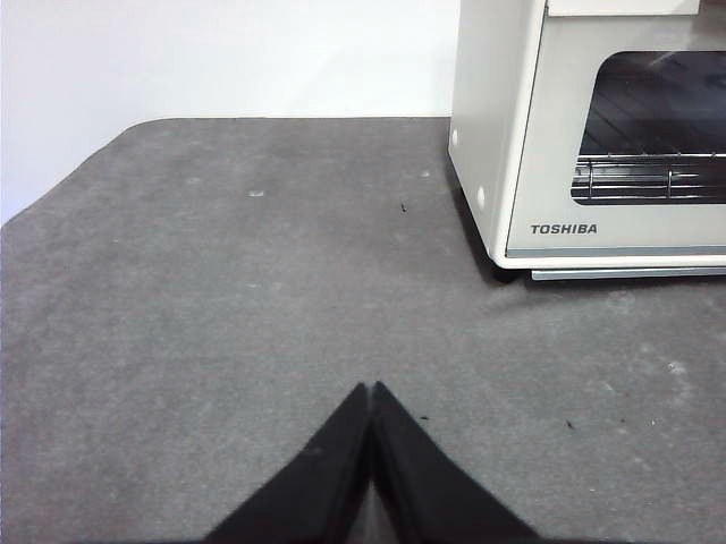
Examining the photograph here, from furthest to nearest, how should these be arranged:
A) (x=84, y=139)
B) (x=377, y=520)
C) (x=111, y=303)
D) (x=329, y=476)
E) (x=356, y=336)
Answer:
(x=84, y=139) → (x=111, y=303) → (x=356, y=336) → (x=377, y=520) → (x=329, y=476)

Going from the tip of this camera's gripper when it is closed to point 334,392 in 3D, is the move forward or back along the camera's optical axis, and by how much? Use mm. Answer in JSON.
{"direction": "forward", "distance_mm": 162}

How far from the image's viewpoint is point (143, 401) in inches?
11.09

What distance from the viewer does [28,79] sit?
0.67m

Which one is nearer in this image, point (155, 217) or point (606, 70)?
point (606, 70)

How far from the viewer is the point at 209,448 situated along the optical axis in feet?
0.84

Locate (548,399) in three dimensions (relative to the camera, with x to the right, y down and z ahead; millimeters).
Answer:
(96, 69, 281)

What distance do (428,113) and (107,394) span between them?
21.94 inches

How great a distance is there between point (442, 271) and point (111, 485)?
24.9 cm

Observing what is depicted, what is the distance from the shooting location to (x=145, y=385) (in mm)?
292

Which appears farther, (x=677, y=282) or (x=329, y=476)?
(x=677, y=282)

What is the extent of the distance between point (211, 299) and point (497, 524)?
1.052 feet

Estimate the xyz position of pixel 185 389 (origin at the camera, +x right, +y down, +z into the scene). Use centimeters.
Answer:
(-10.4, 6.5, 28.9)

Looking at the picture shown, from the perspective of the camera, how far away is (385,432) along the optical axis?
9.3cm

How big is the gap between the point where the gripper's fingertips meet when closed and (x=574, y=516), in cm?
15.4

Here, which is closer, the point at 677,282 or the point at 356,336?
the point at 356,336

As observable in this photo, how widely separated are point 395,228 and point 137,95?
0.45 meters

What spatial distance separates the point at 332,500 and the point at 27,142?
32.01 inches

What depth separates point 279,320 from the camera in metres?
0.34

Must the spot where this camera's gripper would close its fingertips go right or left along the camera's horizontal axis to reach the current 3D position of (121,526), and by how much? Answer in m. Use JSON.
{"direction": "left", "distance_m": 0.108}

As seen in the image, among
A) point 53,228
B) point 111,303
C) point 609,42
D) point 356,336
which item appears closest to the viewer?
point 609,42

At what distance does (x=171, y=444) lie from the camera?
10.13 inches

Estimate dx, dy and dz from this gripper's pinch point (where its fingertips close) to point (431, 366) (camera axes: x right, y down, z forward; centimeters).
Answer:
(3.4, 2.6, 17.9)

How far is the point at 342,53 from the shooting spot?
66.3 cm

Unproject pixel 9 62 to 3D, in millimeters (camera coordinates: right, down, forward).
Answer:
(-460, -267, 653)

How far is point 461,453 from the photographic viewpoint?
25.1cm

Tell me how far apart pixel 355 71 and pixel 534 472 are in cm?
56.9
